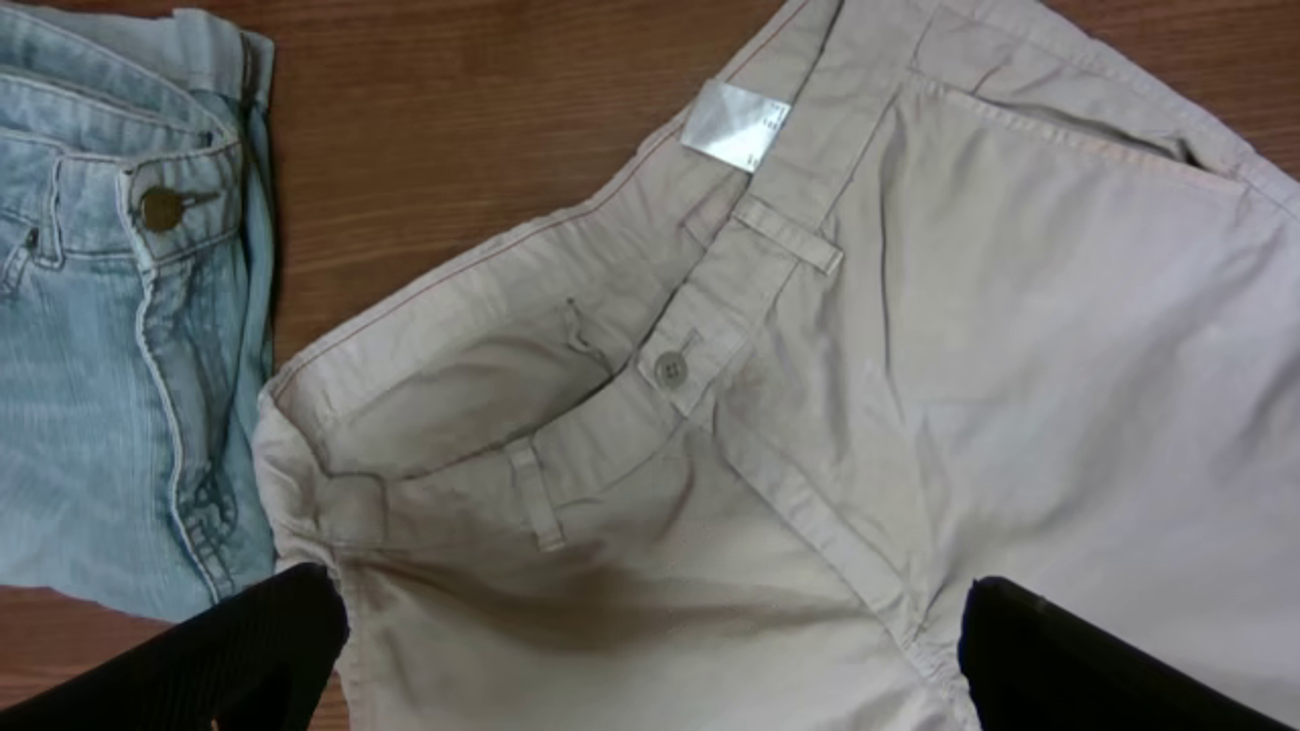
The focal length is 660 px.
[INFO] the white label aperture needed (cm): 4.1
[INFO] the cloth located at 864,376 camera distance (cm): 32.4
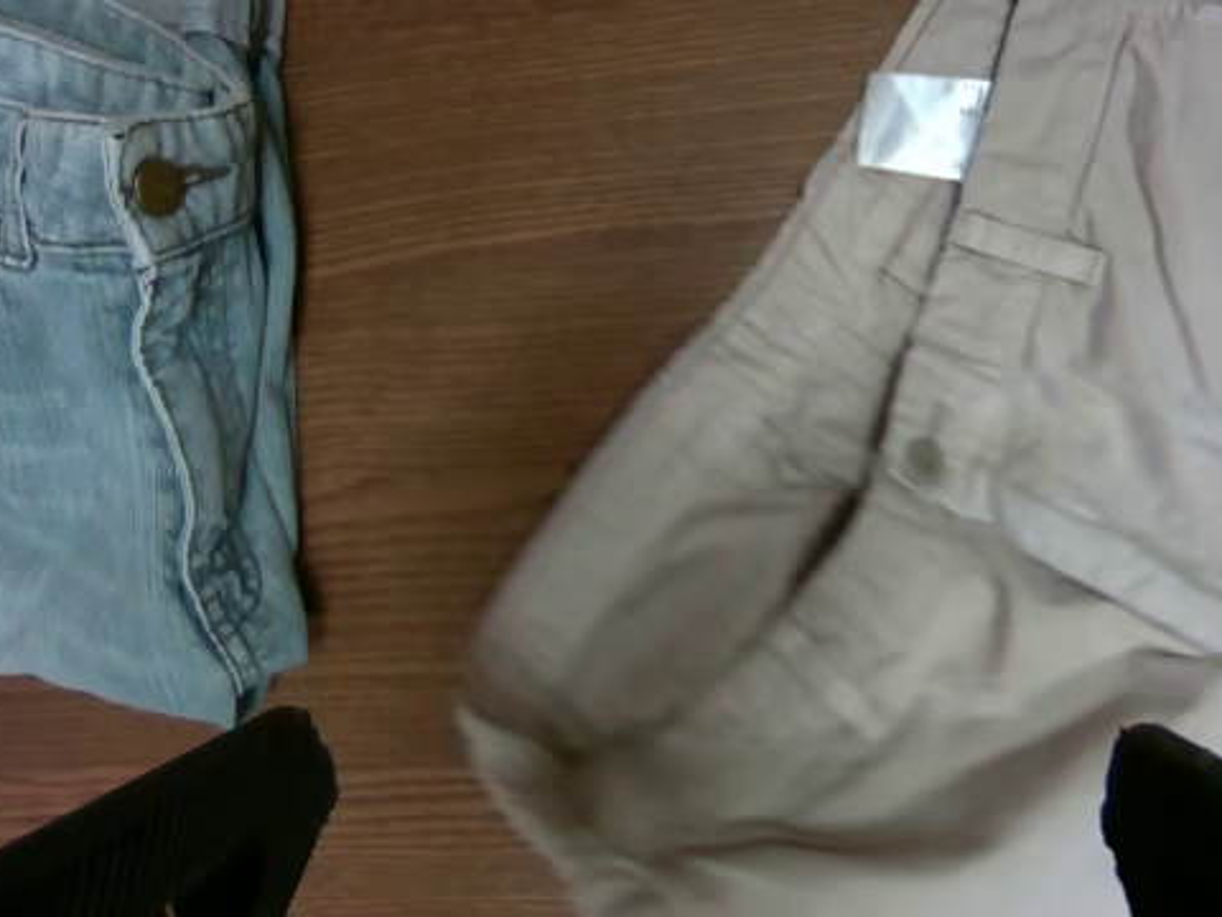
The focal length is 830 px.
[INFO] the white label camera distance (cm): 30.8
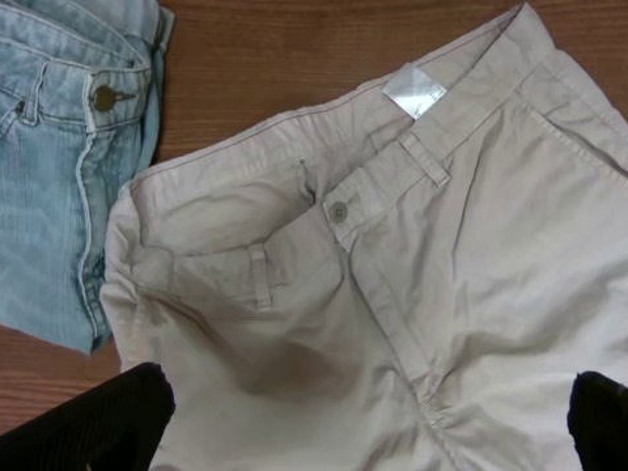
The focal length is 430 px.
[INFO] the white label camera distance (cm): 36.6
